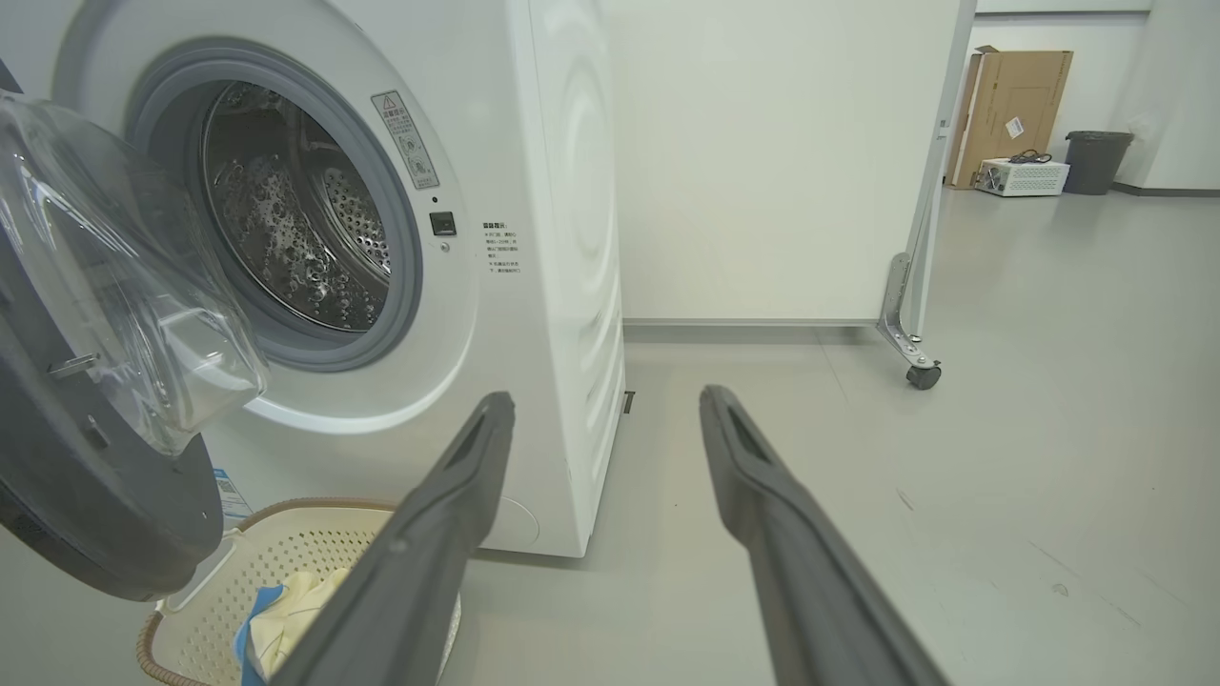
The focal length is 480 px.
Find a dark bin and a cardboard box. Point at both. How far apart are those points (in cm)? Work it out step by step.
Dark bin: pixel (1095, 157), depth ≈ 231.0 cm
Cardboard box: pixel (1010, 95), depth ≈ 228.3 cm
Difference in the image plane ≈ 55.9 cm
Depth difference = 231.0 − 228.3 = 2.7 cm
Straight-line distance = √(difference in the image plane² + depth difference²) = √(55.9² + 2.7²) = 56.0 cm
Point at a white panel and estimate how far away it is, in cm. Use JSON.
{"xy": [762, 162], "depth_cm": 95.4}
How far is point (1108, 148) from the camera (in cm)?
227.7
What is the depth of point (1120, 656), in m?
0.480
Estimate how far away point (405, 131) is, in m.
0.400
